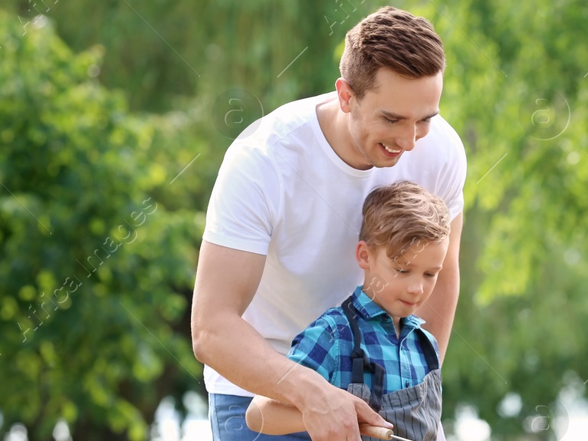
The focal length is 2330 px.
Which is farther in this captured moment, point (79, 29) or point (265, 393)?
point (79, 29)

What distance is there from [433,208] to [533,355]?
29.4m

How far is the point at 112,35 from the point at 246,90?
1492 mm

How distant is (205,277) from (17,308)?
35.8ft

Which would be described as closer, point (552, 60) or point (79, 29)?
point (552, 60)

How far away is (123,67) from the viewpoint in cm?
2251

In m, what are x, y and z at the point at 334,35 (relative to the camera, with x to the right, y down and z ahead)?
(0.35, -1.59, 20.12)

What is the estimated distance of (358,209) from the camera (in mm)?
5168

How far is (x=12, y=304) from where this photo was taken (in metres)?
15.6

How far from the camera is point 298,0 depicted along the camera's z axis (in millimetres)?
20905

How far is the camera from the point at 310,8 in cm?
2129

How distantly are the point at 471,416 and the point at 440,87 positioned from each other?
33010 mm

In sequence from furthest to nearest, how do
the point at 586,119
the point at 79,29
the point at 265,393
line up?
the point at 79,29
the point at 586,119
the point at 265,393

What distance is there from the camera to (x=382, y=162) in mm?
4961

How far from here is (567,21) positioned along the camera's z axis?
14.1 m

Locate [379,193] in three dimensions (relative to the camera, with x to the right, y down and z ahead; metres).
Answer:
(0.18, -0.06, 4.97)

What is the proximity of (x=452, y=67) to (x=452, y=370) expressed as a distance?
10.6 meters

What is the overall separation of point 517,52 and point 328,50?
19.7ft

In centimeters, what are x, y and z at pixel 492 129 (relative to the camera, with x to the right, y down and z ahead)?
(133, -61, 1559)

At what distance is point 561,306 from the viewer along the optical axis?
26382mm

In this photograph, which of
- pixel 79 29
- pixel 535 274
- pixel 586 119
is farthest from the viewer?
pixel 79 29

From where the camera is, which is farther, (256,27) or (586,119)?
(256,27)

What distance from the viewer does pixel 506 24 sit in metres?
14.9
